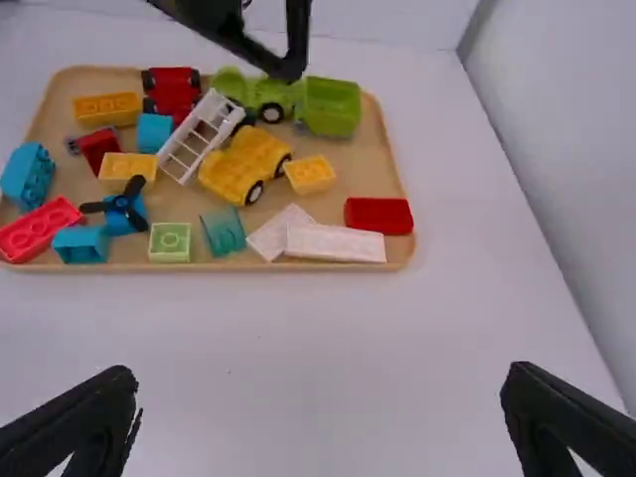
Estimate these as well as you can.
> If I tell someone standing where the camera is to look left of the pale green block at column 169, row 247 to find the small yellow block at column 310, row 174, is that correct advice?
no
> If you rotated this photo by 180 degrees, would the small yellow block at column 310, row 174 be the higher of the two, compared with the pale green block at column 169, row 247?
no
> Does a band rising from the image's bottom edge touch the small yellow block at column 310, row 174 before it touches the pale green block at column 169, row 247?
no
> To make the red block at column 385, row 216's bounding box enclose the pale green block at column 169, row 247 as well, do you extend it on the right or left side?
left
